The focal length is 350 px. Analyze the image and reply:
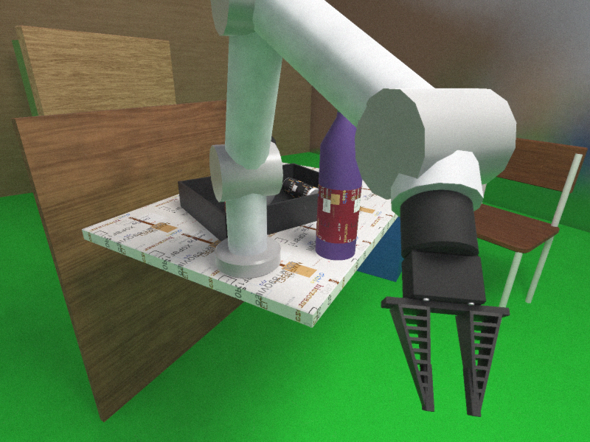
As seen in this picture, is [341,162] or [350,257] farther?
[350,257]

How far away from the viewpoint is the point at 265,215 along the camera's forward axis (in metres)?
0.660

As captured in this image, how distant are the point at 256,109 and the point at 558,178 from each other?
1.756m

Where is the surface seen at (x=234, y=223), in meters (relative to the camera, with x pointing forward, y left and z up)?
(0.644, 0.113, -0.005)

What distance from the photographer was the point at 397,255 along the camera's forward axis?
1.994m

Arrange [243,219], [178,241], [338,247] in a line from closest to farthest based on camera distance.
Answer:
[243,219] < [338,247] < [178,241]

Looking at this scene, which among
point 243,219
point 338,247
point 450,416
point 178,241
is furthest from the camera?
point 450,416

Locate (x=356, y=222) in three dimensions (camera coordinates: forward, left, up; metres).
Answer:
(0.713, -0.127, -0.002)

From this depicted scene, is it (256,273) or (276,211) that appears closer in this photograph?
(256,273)

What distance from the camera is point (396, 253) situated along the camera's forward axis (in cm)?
199.4

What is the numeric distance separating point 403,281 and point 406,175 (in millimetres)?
92

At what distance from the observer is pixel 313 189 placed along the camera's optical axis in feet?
3.258

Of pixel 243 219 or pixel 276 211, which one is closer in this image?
pixel 243 219

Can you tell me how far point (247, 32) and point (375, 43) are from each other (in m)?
0.175

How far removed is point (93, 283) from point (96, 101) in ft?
3.960

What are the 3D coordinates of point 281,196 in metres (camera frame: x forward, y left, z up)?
(1.084, 0.043, 0.077)

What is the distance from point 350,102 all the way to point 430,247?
6.67 inches

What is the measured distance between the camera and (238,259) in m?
0.653

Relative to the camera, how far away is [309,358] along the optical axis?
1.502 meters

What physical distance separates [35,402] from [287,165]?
4.190 feet

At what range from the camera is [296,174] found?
117.2 centimetres

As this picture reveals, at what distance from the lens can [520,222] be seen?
175.1 cm

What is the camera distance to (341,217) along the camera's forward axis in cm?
68.8
